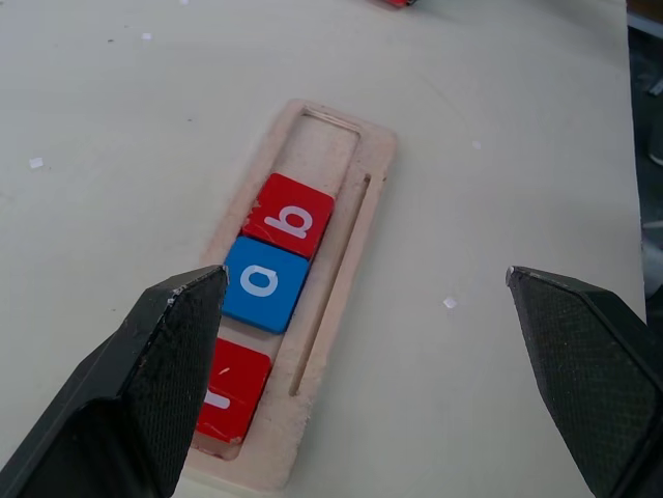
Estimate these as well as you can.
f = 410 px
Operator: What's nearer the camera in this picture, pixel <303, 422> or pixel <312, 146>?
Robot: pixel <303, 422>
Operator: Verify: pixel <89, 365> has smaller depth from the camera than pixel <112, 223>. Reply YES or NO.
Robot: YES
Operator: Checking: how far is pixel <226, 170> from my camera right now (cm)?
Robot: ~18.7 cm
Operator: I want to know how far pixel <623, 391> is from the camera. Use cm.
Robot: ~6.4 cm
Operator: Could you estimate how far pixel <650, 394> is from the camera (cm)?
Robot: ~5.8 cm
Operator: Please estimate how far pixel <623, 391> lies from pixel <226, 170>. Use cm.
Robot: ~16.6 cm
